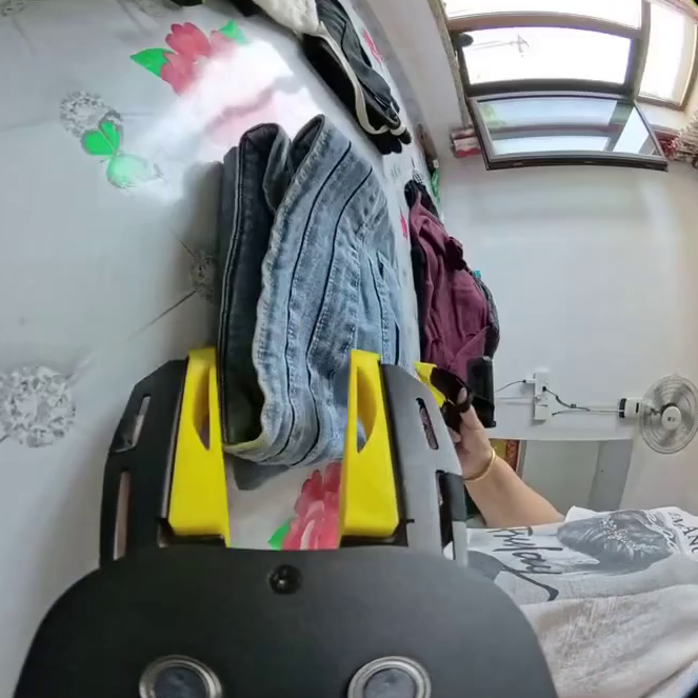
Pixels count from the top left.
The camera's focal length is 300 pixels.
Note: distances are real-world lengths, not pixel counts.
Euclidean pixel (59, 426)–pixel (90, 521): 0.047 meters
pixel (90, 521) distance to camera: 0.082 meters
deeper of pixel (98, 337) and pixel (384, 125): pixel (384, 125)
viewer distance to pixel (118, 164): 0.097 meters
